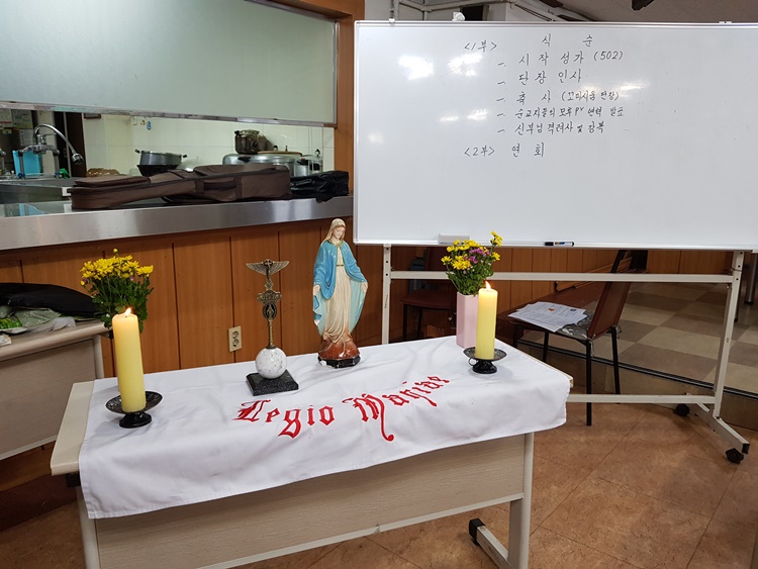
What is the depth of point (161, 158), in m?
4.05
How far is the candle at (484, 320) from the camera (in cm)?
153.9
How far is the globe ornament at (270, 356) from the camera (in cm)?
142.8
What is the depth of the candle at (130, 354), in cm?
121.6
